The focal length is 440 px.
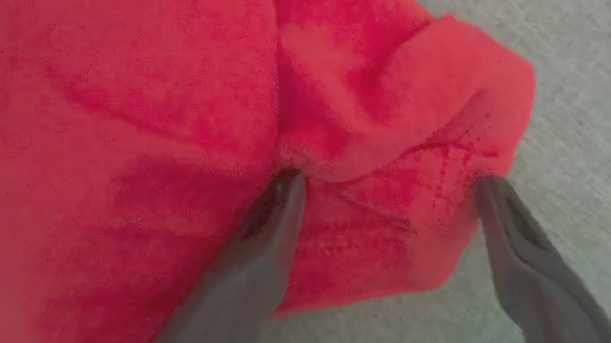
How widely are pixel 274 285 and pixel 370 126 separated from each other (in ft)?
0.116

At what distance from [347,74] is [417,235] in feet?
0.126

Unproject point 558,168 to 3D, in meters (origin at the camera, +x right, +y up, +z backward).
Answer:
(0.062, 0.000, -0.101)

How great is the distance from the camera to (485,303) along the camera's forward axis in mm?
101

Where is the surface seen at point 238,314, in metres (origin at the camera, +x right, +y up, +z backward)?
(-0.010, -0.023, -0.076)

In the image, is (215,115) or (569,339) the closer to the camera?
(569,339)

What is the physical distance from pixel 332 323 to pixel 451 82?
0.060 m

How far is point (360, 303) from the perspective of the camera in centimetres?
10.4

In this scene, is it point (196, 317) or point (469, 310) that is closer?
point (196, 317)

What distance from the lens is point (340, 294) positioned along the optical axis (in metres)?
0.101

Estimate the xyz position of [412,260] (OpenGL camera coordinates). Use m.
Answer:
(0.024, -0.020, -0.098)

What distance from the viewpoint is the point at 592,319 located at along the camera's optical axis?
63 mm

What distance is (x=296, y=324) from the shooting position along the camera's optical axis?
0.345 ft

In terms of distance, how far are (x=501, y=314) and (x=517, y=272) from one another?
3.1cm

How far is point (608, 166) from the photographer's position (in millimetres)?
100

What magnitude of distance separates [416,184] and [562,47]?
2.14 inches

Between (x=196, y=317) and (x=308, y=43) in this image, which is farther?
(x=308, y=43)

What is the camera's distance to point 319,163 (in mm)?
92

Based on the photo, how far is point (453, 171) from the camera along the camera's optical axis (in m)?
0.094

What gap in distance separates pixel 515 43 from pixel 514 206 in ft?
0.148

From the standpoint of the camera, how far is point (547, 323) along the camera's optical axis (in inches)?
2.62
